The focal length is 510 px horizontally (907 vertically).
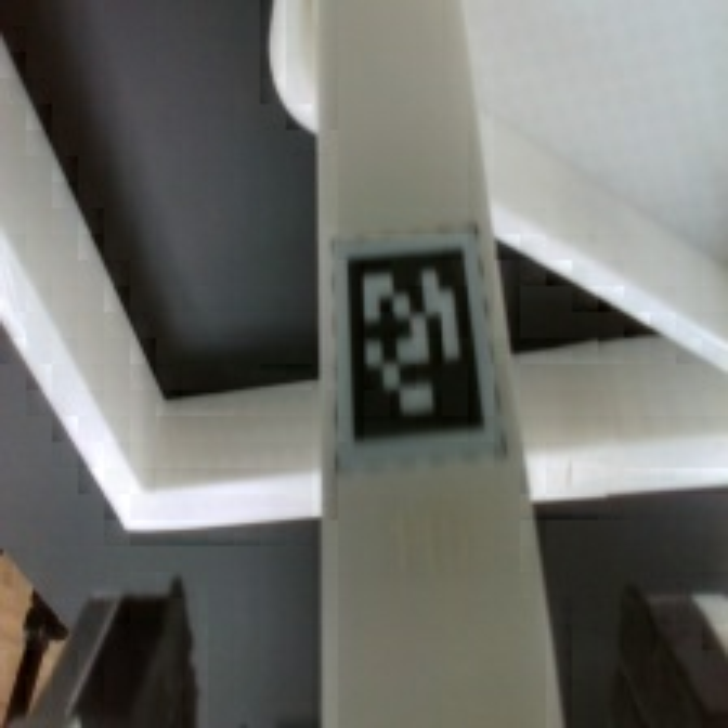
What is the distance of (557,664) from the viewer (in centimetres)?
36.1

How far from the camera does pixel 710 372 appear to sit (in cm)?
20.3

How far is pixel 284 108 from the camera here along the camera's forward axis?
7.08 inches

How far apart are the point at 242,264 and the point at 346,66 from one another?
123mm

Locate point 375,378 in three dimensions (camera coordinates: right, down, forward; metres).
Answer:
(0.001, 0.002, 0.081)

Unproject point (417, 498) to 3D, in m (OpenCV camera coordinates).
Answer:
(0.007, 0.012, 0.075)

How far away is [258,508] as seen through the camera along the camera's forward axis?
0.781 feet

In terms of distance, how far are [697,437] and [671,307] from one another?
0.149ft

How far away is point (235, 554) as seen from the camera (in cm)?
32.5

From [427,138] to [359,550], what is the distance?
0.047 m

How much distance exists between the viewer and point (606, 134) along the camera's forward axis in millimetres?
172

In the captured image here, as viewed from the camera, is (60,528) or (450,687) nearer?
(450,687)

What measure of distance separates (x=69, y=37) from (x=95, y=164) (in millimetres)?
30

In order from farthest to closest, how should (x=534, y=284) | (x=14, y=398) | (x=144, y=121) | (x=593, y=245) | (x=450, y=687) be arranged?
1. (x=14, y=398)
2. (x=534, y=284)
3. (x=144, y=121)
4. (x=593, y=245)
5. (x=450, y=687)

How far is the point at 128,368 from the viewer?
234 mm

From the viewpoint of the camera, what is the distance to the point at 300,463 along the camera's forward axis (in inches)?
8.92

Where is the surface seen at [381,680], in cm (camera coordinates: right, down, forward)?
(0.2, 2.4, 6.7)

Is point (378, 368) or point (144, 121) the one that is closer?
point (378, 368)

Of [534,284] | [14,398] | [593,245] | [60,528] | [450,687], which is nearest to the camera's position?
[450,687]

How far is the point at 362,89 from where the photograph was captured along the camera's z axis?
0.100 m

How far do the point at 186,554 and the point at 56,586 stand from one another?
113mm

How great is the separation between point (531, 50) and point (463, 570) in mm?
119
